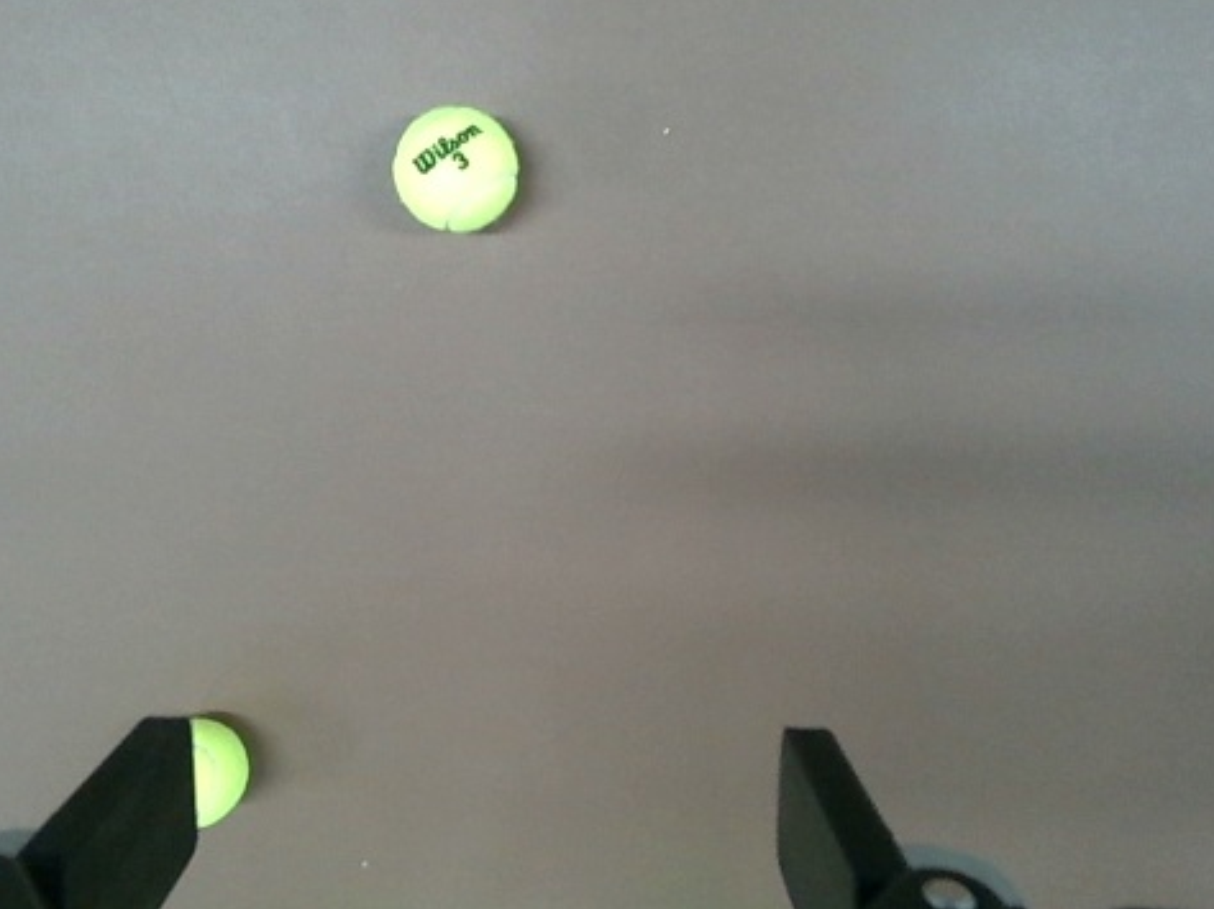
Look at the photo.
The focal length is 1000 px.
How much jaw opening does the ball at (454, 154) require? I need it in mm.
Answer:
roughly 65 millimeters
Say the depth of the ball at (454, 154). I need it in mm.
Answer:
roughly 526 millimeters
